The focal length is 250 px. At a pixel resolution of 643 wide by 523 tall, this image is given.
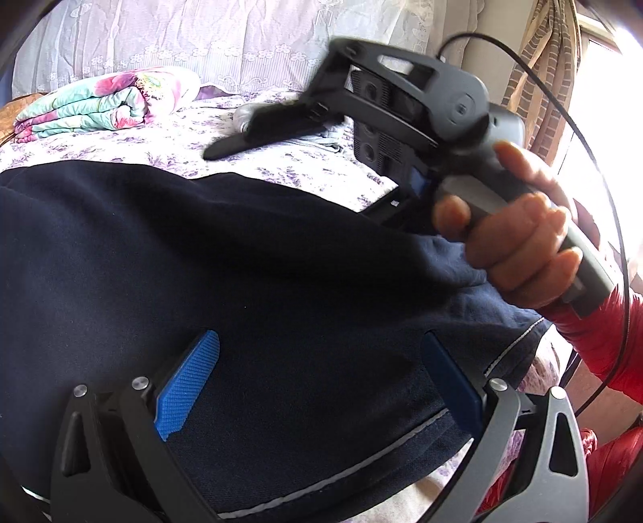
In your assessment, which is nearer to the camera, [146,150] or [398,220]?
[398,220]

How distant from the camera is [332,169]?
0.383 m

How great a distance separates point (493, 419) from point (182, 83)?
0.727m

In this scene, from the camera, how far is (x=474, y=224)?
0.300 ft

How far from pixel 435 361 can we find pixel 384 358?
2.9cm

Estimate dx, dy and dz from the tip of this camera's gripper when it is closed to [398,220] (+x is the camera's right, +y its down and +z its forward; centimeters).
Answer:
(4.6, -6.0, 0.8)

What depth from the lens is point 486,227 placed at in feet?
0.282

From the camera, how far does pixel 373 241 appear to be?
12.7 cm

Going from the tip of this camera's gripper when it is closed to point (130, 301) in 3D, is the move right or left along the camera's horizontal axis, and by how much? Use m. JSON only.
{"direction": "left", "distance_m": 0.085}

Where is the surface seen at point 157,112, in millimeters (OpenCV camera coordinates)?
(-300, -280, 320)

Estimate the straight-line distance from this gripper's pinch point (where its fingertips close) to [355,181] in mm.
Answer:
285

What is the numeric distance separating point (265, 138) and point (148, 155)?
26.0 centimetres

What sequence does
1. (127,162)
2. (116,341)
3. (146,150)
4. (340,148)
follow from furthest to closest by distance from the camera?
1. (340,148)
2. (146,150)
3. (127,162)
4. (116,341)

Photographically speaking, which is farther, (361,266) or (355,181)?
(355,181)

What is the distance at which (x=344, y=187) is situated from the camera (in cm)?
32.8

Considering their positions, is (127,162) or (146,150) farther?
(146,150)

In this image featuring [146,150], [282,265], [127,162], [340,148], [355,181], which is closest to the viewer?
[282,265]

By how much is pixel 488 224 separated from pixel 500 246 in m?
0.011

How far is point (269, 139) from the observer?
8.9cm

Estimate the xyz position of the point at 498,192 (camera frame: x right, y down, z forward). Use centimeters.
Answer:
(8.3, -3.3, 9.0)

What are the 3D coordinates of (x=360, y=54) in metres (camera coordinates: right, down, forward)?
(0.015, -0.077, 0.066)

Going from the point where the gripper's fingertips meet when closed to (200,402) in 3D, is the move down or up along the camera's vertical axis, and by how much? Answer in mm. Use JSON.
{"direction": "down", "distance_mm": 22}

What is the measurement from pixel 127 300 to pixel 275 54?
0.857 m

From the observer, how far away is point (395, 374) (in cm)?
10.7

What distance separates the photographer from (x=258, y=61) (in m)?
0.587

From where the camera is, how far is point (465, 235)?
0.096 m

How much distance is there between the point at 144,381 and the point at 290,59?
35.03 inches
